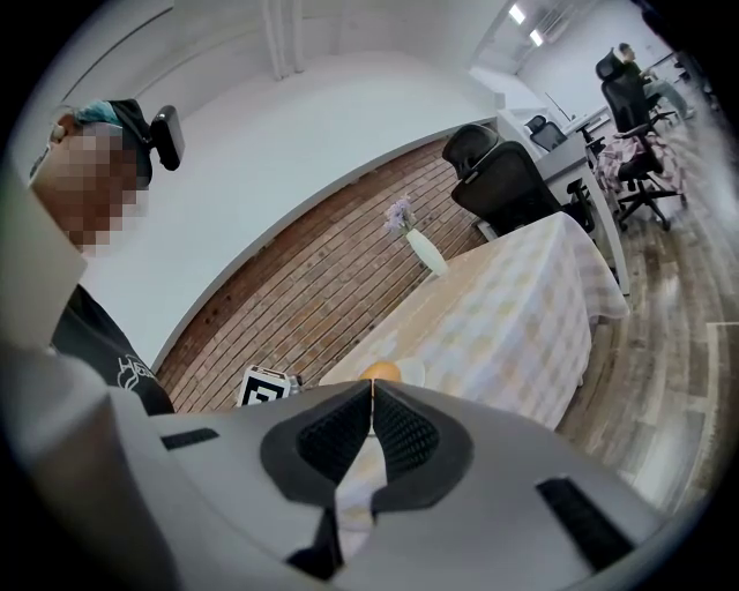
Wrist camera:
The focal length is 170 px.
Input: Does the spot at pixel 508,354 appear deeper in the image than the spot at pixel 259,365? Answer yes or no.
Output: no
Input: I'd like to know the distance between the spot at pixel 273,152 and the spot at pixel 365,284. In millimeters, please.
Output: 953
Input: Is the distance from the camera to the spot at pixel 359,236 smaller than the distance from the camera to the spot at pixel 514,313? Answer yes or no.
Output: no
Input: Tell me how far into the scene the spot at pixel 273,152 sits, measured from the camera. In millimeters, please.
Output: 764
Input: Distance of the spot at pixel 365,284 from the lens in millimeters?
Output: 941
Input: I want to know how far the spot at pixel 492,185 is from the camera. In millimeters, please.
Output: 665
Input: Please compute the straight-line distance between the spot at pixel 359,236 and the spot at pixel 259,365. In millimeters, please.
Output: 908
